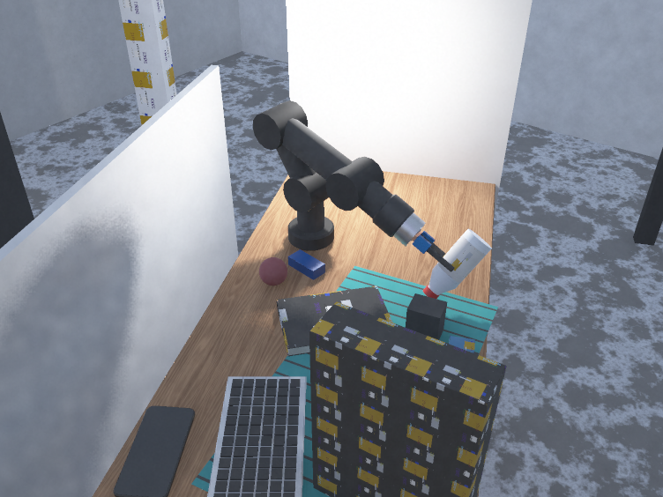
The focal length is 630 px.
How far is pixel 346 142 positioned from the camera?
1636mm

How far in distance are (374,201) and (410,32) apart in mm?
495

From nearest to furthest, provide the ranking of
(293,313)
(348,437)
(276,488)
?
1. (348,437)
2. (276,488)
3. (293,313)

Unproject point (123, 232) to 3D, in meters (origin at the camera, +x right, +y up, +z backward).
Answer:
(-0.416, 0.033, -1.273)

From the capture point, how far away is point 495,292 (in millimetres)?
2483

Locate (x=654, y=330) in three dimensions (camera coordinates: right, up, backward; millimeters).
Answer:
(1174, -296, -2307)

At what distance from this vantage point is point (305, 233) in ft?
4.454

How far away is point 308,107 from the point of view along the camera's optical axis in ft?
5.266

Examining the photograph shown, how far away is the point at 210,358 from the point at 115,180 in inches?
15.57

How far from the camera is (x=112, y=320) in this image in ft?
4.189

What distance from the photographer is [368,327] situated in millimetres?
730

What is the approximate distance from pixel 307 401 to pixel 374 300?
0.261 metres

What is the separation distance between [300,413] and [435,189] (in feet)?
2.557

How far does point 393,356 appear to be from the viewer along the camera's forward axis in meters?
0.692

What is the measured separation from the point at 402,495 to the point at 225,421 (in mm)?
313

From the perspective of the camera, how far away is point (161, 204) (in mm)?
1418

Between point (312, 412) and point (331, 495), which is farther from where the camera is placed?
point (331, 495)

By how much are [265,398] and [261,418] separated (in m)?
0.039

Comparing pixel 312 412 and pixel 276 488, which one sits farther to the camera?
pixel 276 488

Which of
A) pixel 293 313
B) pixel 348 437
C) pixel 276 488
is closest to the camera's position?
pixel 348 437

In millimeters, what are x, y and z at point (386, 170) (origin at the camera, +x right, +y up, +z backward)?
(144, 204, -1656)

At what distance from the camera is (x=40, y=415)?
108.5cm
